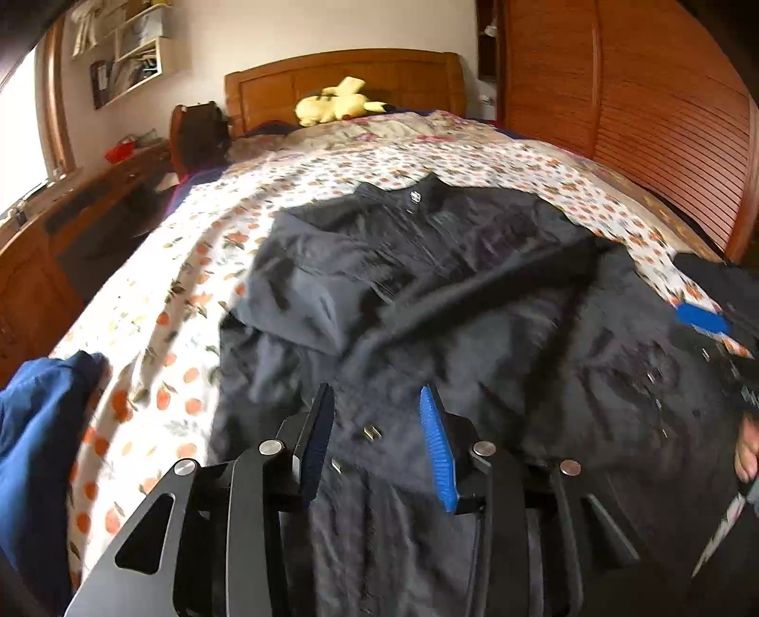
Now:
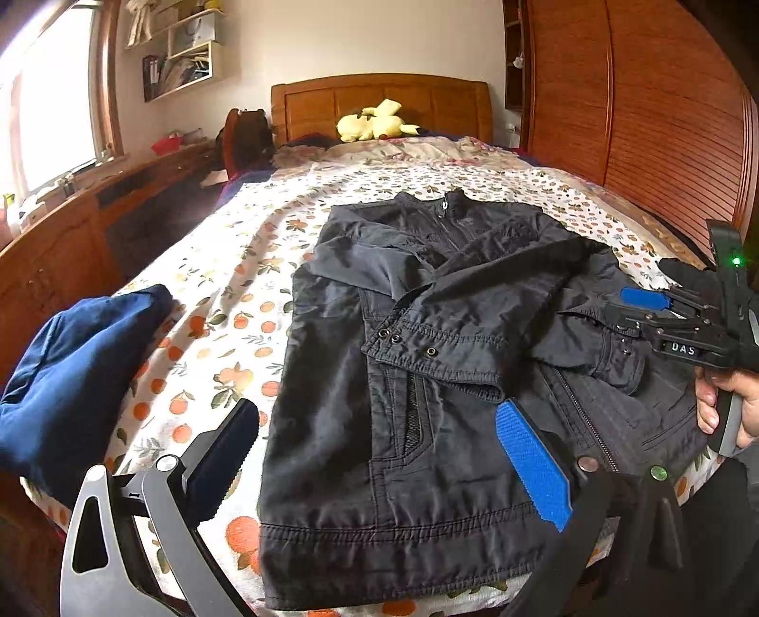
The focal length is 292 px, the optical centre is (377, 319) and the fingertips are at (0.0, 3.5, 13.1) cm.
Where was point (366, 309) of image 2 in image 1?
[308, 384]
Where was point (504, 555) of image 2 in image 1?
out of view
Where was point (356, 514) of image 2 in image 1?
out of view
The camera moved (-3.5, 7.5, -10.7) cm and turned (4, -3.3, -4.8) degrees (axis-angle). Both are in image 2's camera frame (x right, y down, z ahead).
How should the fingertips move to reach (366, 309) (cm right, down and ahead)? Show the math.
In image 1: (308, 384)
Lens distortion: small
Corrected for the turn = (308, 384) rotated by (-4, 3.3, 4.8) degrees = (318, 399)
Disparity in y = 399 - 309 = 90 px
Pixels from centre = 399 - 319 = 80 px
Depth = (focal length * move down - pixels from centre * move ahead) / disparity = (292 * 7.5 - 80 * (-10.7)) / 90 = (2190 - (-856)) / 90 = 3046 / 90 = 33.8 cm
Right of the camera = (x - centre x) * depth / focal length = (366 - 377) * 33.8 / 292 = -1.3 cm
Down from the camera = (y - centre y) * depth / focal length = (309 - 319) * 33.8 / 292 = -1.2 cm
From the fingertips = (right, down, depth) - fingertips = (-1.3, -1.2, 33.8) - (0.0, 3.5, 13.1) = (-1.3, -4.7, 20.7) cm
Would closing now pinch that exact spot? no
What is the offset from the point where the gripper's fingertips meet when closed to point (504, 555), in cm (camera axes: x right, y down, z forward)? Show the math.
In image 1: out of view, so can't triangulate
Depth by eye: about 12.2 cm
Right of the camera: about 7.8 cm
Down from the camera: about 14.4 cm
From the fingertips = (right, down, depth) - fingertips = (7.8, 14.4, 12.2) - (0.0, 3.5, 13.1) = (7.8, 10.9, -0.9) cm
Would closing now pinch that exact spot? no
